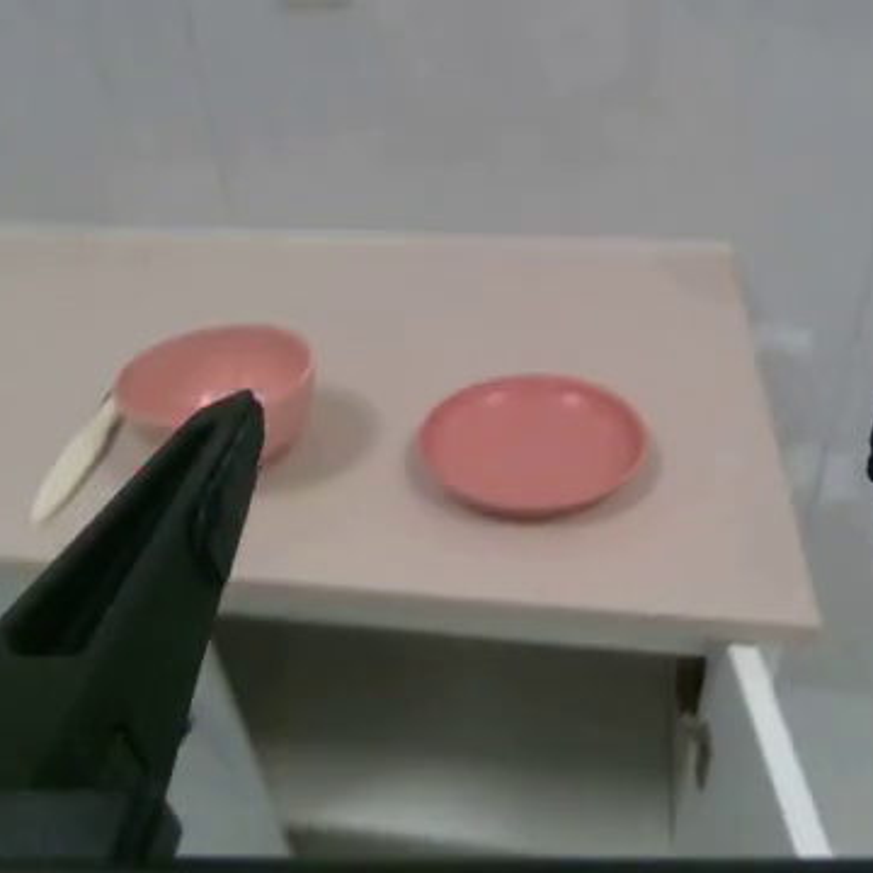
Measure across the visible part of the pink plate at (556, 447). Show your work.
True span ≈ 16.5 cm
Endpoints: (420, 447), (646, 447)
Span in pixels = 646 − 420 = 226 px
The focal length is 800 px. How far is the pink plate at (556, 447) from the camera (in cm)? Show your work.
Distance = focal length × true span ÷ span in pixels = 800 × 16.5 ÷ 226 = 58.4 cm
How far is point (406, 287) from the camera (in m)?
0.843
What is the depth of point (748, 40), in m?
0.799
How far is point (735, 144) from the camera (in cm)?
86.2
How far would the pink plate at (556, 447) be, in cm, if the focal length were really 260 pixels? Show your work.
Distance = focal length × true span ÷ span in pixels = 260 × 16.5 ÷ 226 = 19.0 cm
